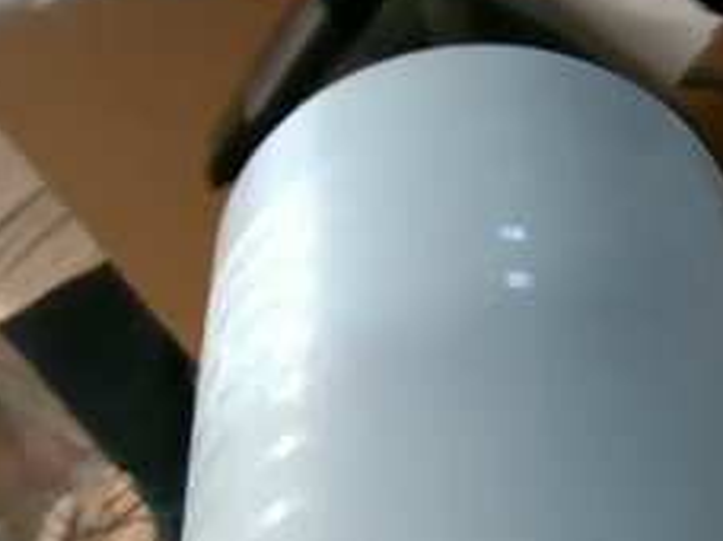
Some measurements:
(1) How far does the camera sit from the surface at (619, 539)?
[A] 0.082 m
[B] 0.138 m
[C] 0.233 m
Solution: [A]
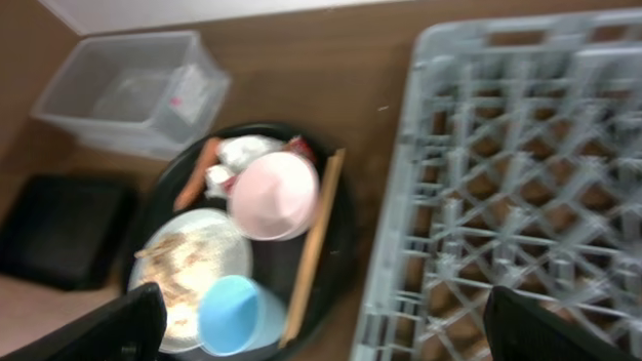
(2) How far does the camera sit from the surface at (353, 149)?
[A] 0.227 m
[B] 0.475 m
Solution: [B]
